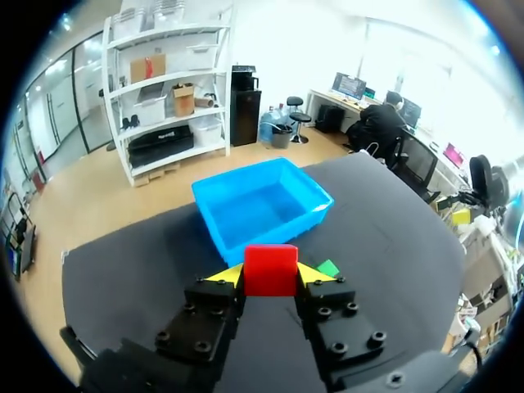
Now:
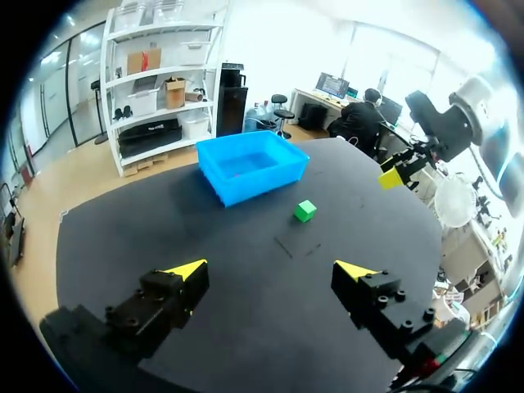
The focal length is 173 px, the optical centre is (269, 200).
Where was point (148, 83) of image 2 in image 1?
[155, 91]
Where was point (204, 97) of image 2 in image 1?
[215, 102]
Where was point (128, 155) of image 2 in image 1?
[138, 165]
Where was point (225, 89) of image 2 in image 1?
[237, 93]
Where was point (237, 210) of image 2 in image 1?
hidden
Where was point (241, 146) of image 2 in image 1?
[251, 179]
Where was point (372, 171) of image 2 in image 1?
[402, 197]
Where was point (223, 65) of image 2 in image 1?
[234, 67]
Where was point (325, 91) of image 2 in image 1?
[342, 92]
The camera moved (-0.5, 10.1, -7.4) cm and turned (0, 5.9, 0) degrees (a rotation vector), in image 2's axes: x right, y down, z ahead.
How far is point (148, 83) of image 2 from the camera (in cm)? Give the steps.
Match in image 1: (155, 91)
Lens distortion: too large to triangulate
Estimated depth ≈ 97.8 cm
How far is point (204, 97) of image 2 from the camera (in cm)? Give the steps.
Match in image 1: (215, 102)
Lens distortion: too large to triangulate
Estimated depth ≈ 149.7 cm
